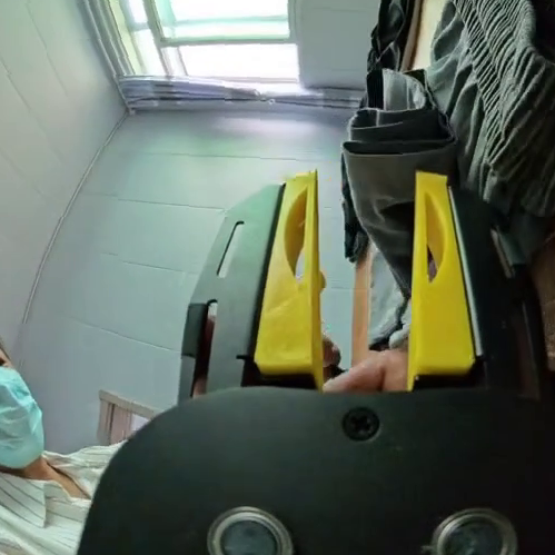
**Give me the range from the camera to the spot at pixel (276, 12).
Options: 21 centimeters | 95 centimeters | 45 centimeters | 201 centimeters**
201 centimeters

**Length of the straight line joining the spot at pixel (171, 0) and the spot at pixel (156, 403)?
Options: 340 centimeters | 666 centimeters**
340 centimeters

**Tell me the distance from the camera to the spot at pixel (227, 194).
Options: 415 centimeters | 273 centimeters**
273 centimeters

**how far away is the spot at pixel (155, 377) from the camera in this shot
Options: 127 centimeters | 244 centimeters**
244 centimeters

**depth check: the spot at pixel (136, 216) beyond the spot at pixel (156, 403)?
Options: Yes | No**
Yes

